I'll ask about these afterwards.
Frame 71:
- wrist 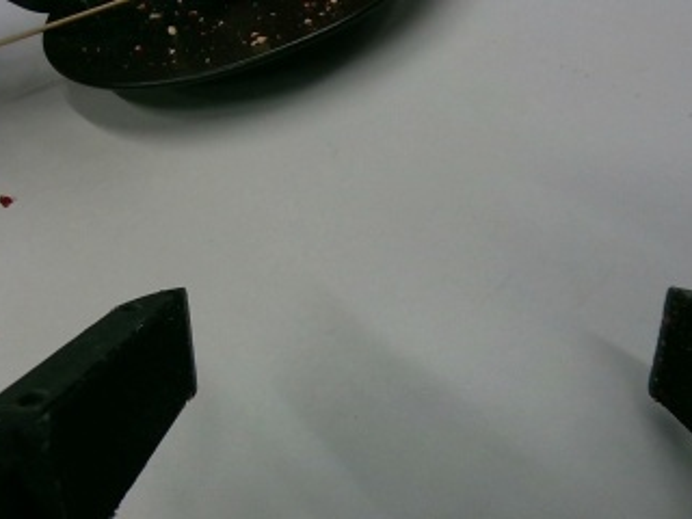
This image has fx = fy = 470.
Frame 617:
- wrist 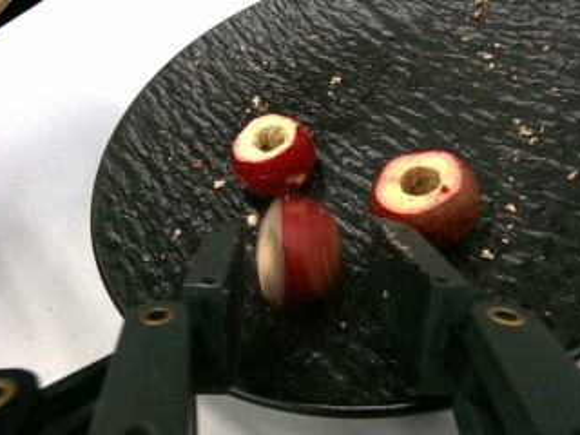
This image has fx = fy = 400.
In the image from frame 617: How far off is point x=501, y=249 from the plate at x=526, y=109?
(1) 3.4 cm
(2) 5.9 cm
2
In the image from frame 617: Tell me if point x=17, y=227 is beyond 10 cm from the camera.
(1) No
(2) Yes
2
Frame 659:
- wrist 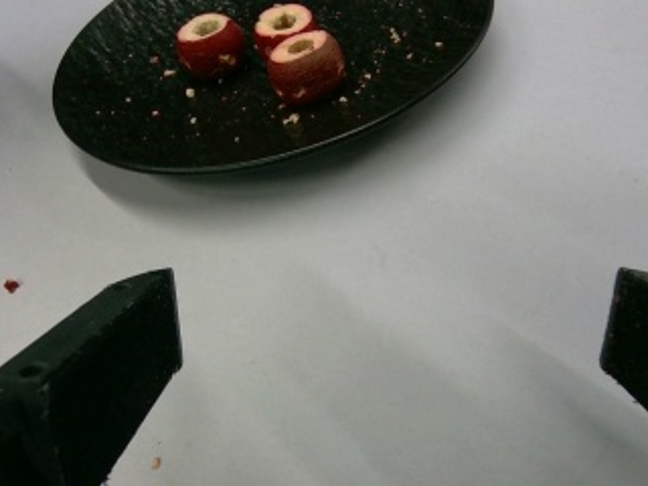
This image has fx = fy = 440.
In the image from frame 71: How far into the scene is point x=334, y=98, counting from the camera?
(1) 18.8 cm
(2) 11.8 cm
1
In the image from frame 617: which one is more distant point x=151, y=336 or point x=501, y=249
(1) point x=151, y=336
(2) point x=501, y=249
2
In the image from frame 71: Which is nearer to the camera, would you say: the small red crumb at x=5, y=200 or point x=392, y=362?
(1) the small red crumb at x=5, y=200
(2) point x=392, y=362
2
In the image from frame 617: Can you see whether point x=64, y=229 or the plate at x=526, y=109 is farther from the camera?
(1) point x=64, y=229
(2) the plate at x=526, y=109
1
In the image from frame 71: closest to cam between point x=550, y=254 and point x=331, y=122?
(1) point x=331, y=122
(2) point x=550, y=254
2
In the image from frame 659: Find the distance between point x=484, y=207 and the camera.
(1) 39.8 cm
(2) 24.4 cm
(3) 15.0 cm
3
